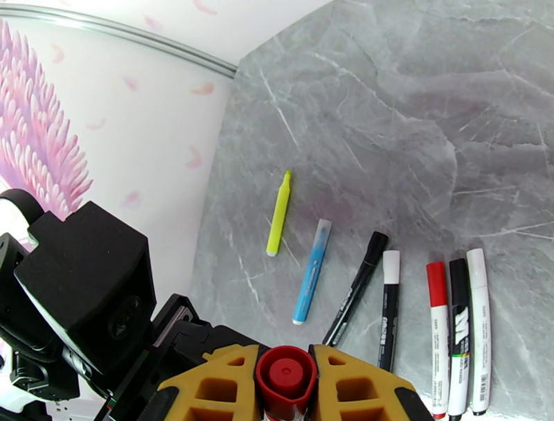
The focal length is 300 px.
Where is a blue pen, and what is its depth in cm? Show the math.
Position in the image: (311, 272)
Edge pixels: (297, 324), (326, 220)
Span in pixels = sqrt((326 - 297)^2 + (324 - 220)^2) = 108 px
Physical span ≈ 13.2 cm
Depth = focal length * physical span / span in pixels = 300 * 13.2 / 108 = 36.7 cm
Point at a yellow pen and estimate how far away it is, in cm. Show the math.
Position in the image: (278, 215)
Edge pixels: (271, 255), (288, 170)
Span in pixels = sqrt((288 - 271)^2 + (255 - 170)^2) = 87 px
Physical span ≈ 12.4 cm
Depth = focal length * physical span / span in pixels = 300 * 12.4 / 87 = 42.8 cm
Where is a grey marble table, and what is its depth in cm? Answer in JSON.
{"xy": [415, 103], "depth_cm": 27.5}
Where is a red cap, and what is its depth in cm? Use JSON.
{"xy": [285, 371], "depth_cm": 7.0}
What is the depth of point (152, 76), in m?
0.621
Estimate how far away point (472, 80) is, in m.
0.220
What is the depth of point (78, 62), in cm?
49.6
